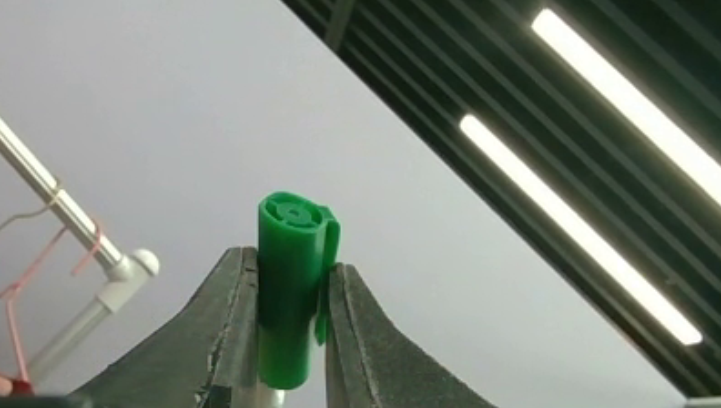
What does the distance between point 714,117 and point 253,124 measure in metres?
1.63

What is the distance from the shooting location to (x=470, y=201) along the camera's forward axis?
94.2 cm

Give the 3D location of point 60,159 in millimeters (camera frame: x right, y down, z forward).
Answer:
(-339, -50, 860)

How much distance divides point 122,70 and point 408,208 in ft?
1.22

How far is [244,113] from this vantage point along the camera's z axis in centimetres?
91.7

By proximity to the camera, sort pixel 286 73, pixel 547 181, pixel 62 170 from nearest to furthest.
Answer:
pixel 62 170, pixel 286 73, pixel 547 181

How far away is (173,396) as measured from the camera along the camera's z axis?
80 mm

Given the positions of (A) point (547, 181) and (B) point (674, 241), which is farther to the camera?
(A) point (547, 181)

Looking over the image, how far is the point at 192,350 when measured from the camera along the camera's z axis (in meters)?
0.10

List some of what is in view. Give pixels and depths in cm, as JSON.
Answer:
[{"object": "green cap", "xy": [294, 281], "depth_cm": 12.8}]

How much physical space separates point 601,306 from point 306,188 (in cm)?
250.4

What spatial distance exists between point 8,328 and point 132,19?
420mm

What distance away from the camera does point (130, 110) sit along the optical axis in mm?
891

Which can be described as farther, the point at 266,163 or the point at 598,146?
the point at 598,146

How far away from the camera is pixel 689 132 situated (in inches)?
88.22

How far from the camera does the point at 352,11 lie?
10.142 ft

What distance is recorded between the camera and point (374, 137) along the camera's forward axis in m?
0.94

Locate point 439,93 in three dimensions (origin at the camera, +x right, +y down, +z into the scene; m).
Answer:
(0.295, -0.425, 3.047)
